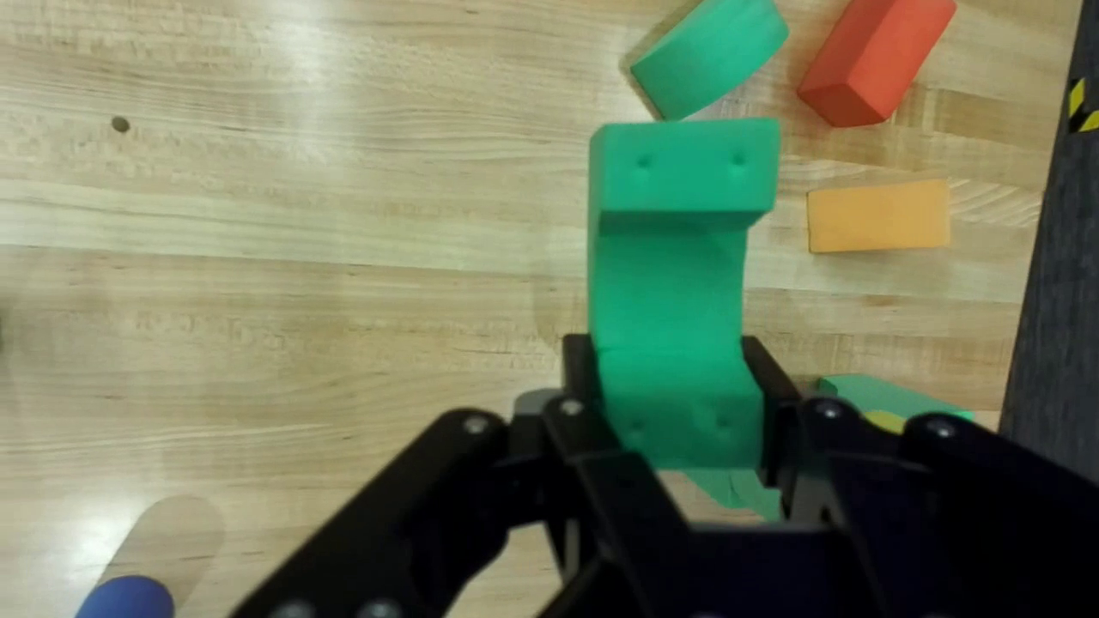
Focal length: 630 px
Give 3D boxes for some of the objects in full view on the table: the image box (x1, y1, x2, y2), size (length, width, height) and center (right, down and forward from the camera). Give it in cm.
1. orange rectangular block: [807, 179, 950, 253]; [5.2, 3.7, 4.9]; [18.5, -5.2, 36.1] cm

